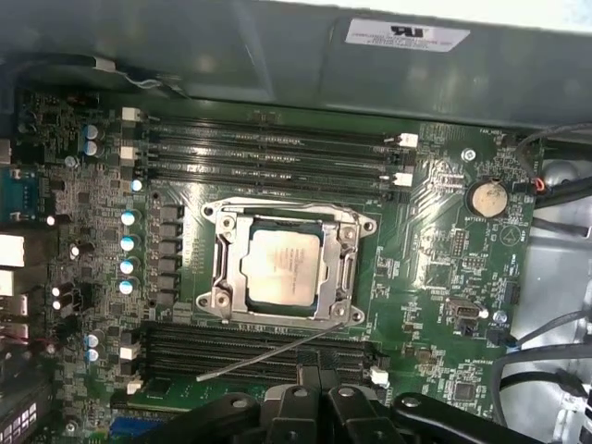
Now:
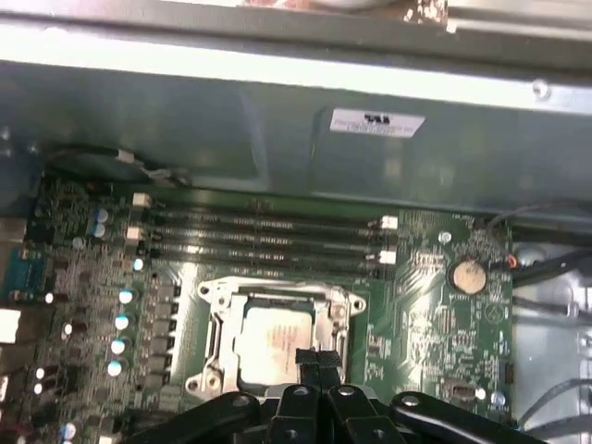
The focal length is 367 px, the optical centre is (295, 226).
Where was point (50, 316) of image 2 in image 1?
[56, 238]
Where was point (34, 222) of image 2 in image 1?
[19, 140]
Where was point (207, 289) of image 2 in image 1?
[211, 211]
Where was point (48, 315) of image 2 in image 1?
[53, 237]
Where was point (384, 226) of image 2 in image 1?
[402, 144]
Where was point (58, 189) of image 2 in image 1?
[39, 100]
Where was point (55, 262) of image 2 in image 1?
[51, 182]
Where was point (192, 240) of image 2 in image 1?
[192, 159]
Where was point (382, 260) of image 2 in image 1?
[397, 182]
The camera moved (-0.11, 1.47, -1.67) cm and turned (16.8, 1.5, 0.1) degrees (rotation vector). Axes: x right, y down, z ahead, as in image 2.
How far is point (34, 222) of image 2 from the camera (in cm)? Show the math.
Same point in image 1: (19, 140)
Lens distortion: small
With the camera's turn undone = (19, 140) rotated by (-16.8, -1.5, -0.1) degrees = (11, 249)
Disparity in y = 249 − 222 = 27 px
Pixels from centre = 249 − 226 = 23 px
Depth = (focal length × move down − pixels from centre × move ahead) / disparity = (367 × 1.47 − 23 × (-1.67)) / 27 = (539.49 − (-38.41)) / 27 = 577.9 / 27 = 21.4 cm
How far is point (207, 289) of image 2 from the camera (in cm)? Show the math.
Same point in image 1: (211, 211)
Lens distortion: small
With the camera's turn undone = (211, 211) rotated by (-16.8, -1.5, -0.1) degrees = (198, 321)
Disparity in y = 321 − 289 = 32 px
Pixels from centre = 321 − 226 = 95 px
Depth = (focal length × move down − pixels from centre × move ahead) / disparity = (367 × 1.47 − 95 × (-1.67)) / 32 = (539.49 − (-158.65)) / 32 = 698.14 / 32 = 21.8 cm
